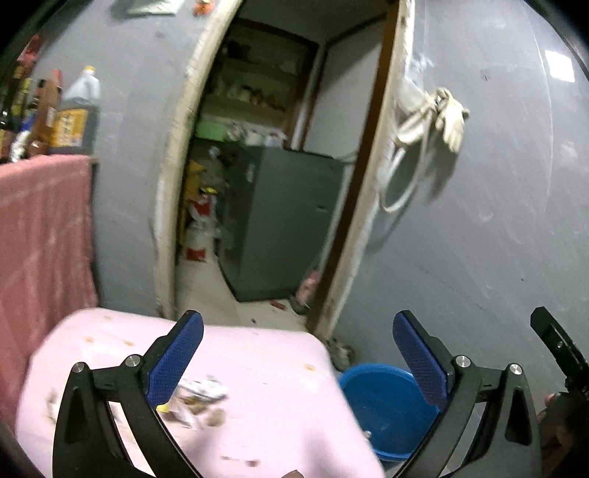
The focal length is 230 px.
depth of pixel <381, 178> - 31.7 inches.
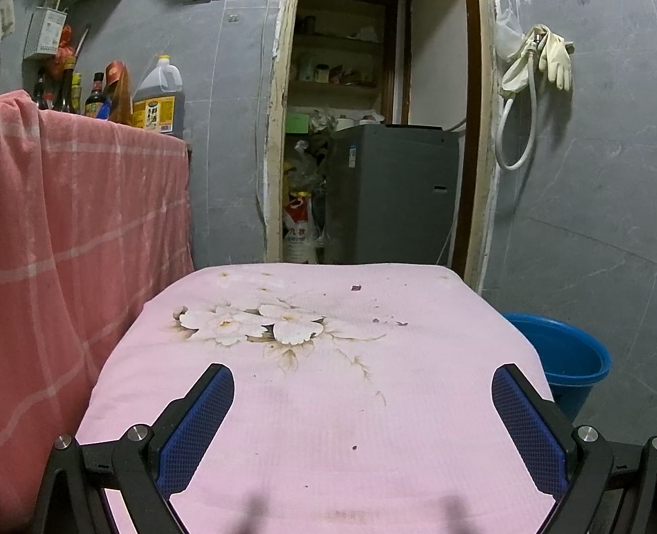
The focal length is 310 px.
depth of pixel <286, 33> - 26.9 inches.
